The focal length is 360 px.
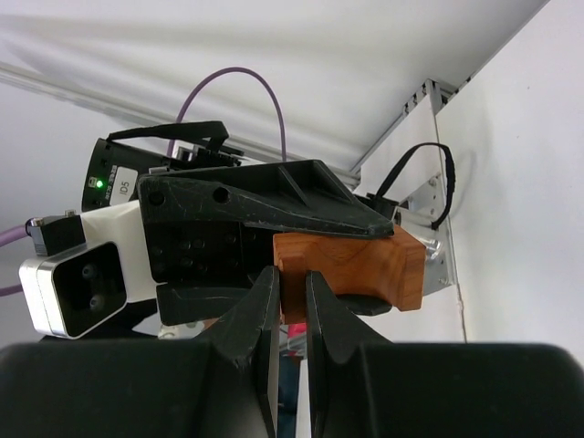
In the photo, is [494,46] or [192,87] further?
[192,87]

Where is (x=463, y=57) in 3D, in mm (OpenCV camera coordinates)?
(317, -321, 686)

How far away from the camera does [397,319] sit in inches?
25.01

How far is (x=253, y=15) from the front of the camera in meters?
0.656

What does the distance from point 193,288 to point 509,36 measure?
0.727 metres

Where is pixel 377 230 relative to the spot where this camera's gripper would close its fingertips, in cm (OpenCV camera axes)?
(3.6, -1.9, 0.3)

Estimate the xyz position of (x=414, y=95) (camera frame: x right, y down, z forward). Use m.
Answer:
(0.253, -0.280, 0.780)

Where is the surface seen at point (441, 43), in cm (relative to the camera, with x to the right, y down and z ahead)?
(26.8, -33.9, 66.9)

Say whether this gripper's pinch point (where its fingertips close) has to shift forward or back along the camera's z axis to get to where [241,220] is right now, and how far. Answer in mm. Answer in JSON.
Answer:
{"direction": "forward", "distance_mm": 25}

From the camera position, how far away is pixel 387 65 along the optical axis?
0.723 metres

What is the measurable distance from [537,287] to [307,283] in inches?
15.31

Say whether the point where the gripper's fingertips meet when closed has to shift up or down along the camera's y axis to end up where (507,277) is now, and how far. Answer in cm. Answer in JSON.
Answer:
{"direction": "down", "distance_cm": 4.7}

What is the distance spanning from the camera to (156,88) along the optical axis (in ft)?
2.718

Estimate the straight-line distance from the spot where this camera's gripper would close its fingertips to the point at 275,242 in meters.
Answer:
0.016

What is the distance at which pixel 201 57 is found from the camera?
74.7cm

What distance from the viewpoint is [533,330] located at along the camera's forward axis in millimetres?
398

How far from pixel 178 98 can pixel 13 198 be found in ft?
2.834

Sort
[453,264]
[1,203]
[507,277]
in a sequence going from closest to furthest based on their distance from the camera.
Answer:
[507,277] → [453,264] → [1,203]

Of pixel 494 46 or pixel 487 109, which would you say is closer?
pixel 487 109

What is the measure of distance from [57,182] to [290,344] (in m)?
0.909

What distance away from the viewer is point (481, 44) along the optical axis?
660mm

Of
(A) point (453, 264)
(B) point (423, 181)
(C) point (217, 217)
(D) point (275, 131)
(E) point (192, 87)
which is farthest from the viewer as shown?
(D) point (275, 131)

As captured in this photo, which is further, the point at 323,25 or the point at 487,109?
the point at 323,25

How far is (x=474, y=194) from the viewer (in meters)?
0.539

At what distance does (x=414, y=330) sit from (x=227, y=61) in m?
0.637

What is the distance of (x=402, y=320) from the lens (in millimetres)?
620

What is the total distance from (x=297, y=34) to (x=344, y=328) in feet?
2.340
